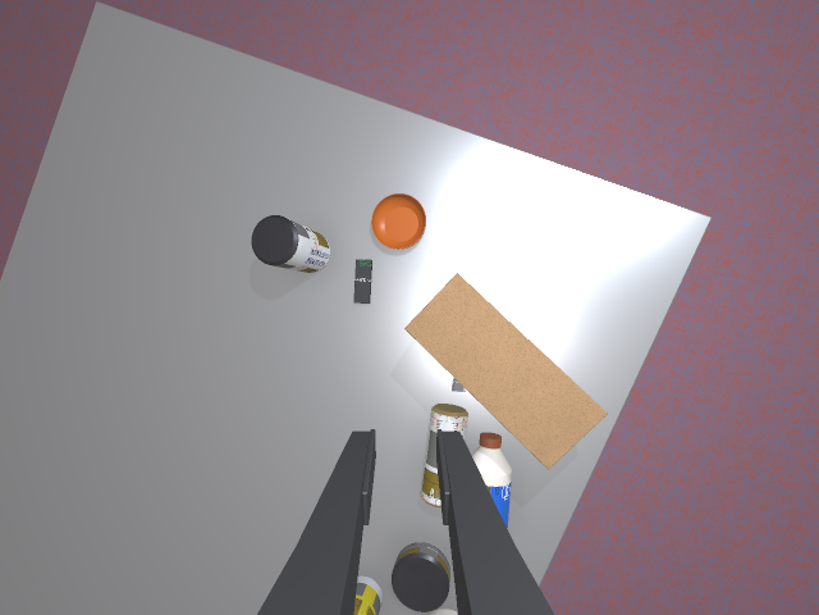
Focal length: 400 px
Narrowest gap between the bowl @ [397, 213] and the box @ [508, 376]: 8.7 centimeters
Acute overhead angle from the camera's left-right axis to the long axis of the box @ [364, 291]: 87°
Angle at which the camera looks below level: 80°
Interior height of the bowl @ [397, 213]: 2.2 centimeters
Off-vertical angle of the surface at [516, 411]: 90°
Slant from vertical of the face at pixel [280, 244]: 90°
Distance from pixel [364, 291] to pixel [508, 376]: 27.2 centimeters
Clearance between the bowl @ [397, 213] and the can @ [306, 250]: 7.7 centimeters
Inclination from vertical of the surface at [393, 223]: 90°
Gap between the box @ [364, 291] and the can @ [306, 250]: 4.4 centimeters
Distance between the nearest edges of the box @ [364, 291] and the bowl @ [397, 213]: 3.1 centimeters
